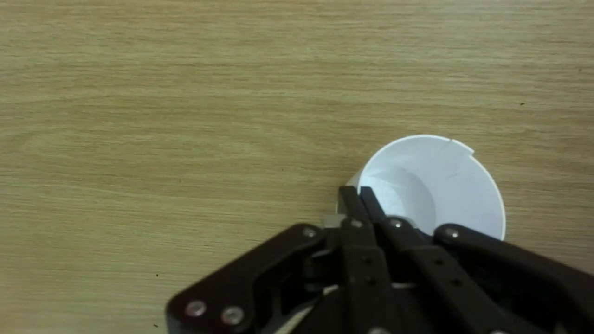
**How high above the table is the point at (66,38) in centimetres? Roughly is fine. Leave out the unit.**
0

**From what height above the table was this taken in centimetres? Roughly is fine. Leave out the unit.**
23

